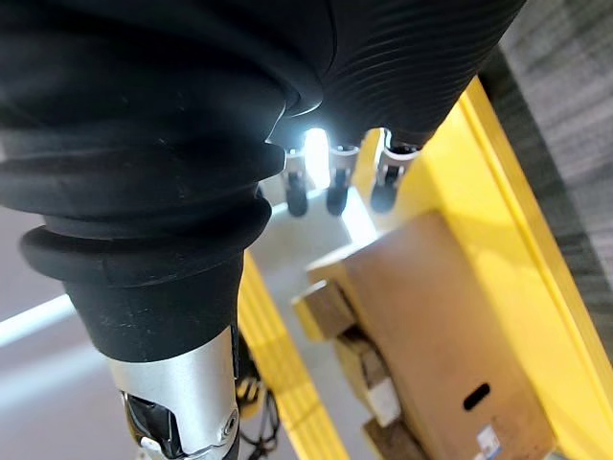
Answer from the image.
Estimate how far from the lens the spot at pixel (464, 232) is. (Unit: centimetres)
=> about 61.2cm
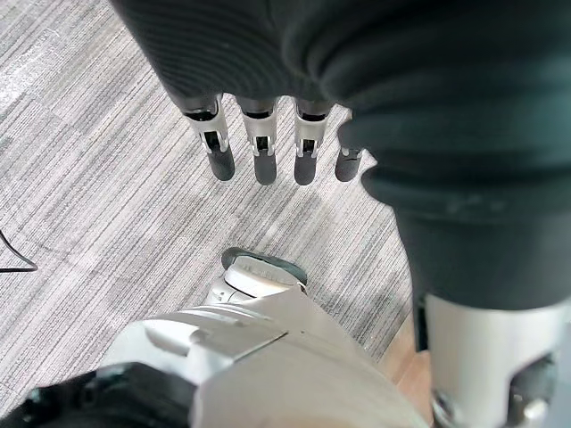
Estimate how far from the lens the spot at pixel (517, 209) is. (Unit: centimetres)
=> about 4.5cm
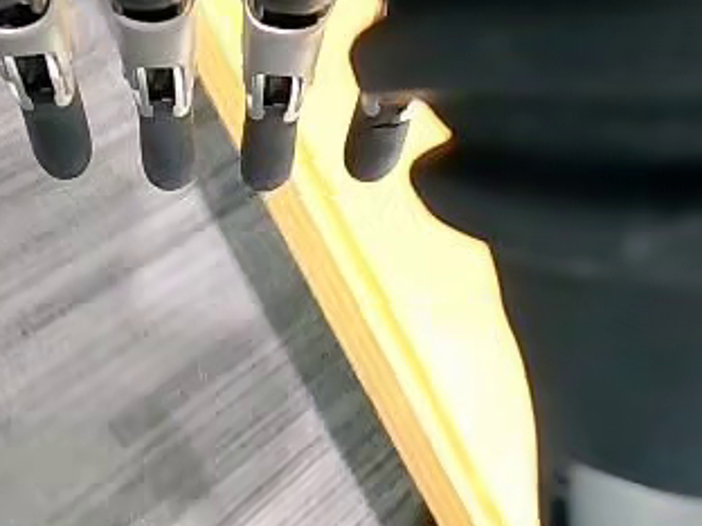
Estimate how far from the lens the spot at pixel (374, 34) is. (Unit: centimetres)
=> about 6.8cm
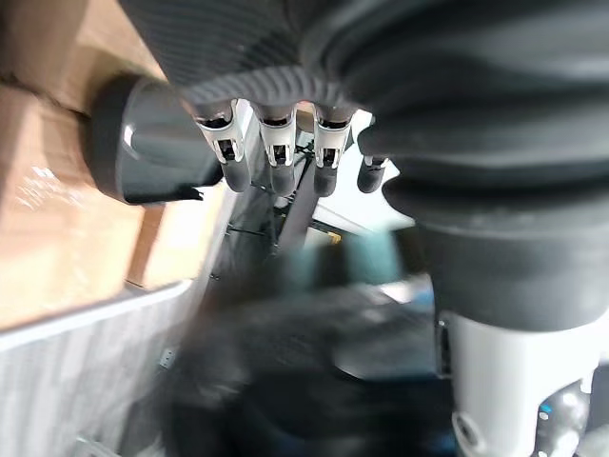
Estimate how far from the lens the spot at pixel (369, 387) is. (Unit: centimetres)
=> about 11.0cm
